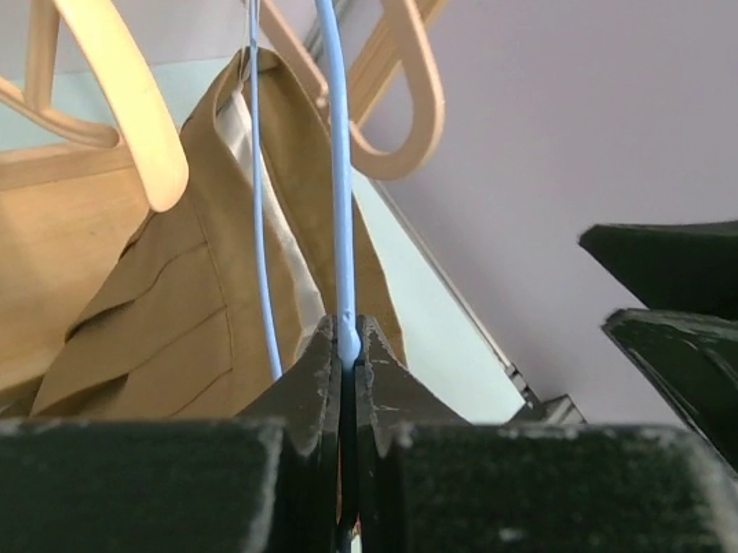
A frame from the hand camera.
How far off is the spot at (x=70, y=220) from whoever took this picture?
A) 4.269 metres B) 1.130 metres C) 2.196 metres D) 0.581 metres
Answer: D)
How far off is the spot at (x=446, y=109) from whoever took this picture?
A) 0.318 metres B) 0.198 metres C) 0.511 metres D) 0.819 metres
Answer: D)
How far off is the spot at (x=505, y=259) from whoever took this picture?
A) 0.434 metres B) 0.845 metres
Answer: B)
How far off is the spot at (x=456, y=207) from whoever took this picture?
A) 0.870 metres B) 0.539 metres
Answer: A)
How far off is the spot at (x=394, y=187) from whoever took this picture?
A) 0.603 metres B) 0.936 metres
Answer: B)
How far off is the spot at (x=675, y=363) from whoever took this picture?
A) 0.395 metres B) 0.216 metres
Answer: B)
